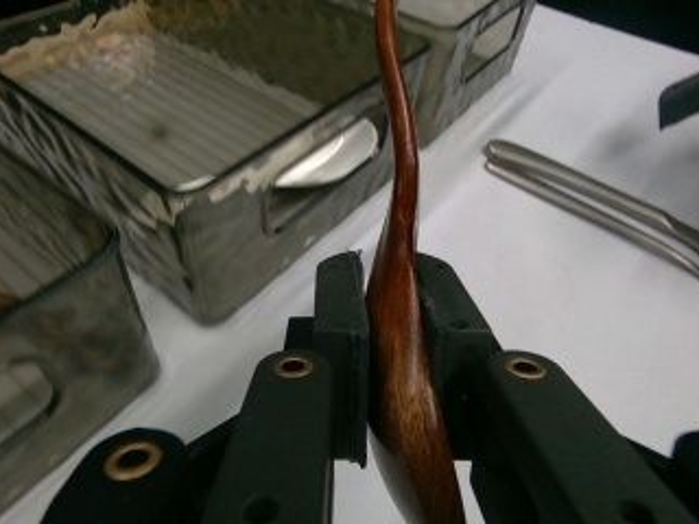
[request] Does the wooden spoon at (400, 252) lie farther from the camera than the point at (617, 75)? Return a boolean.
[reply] false
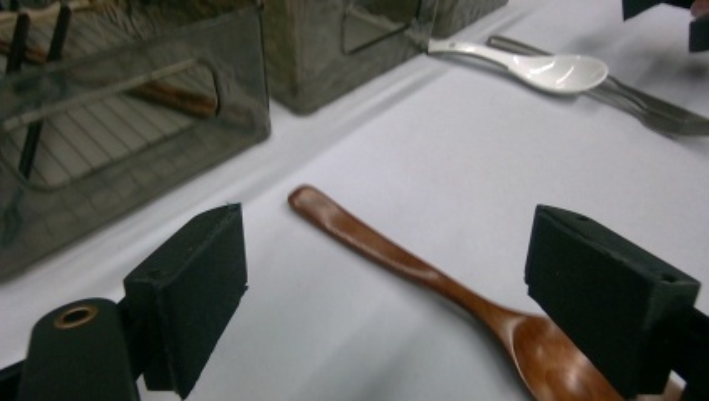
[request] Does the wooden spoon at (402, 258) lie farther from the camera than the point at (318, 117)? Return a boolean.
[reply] false
